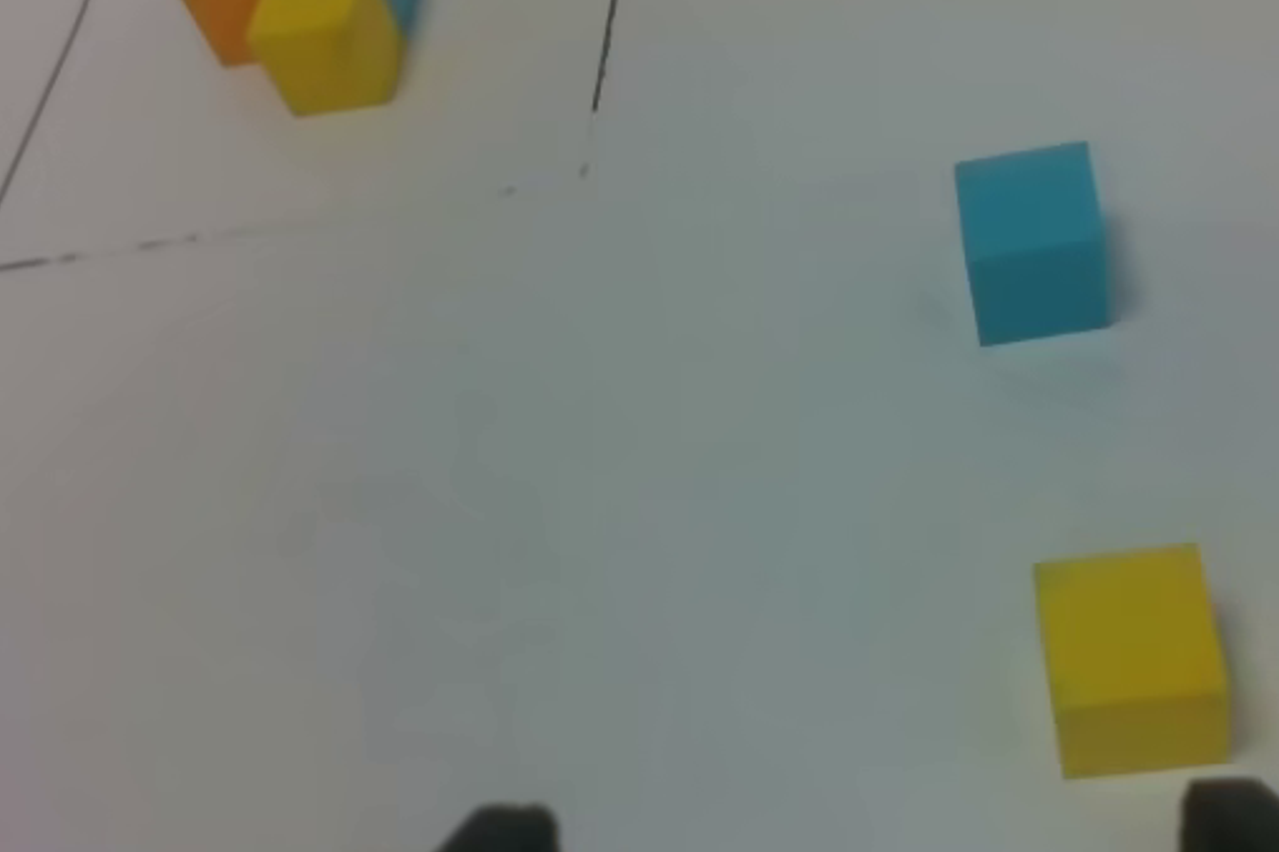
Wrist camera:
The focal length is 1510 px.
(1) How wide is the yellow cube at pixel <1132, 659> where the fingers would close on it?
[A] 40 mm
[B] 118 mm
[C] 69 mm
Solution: [A]
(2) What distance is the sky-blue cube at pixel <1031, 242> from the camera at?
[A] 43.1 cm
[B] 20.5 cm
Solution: [A]
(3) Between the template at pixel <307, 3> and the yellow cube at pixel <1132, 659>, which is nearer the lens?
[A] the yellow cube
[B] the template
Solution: [A]
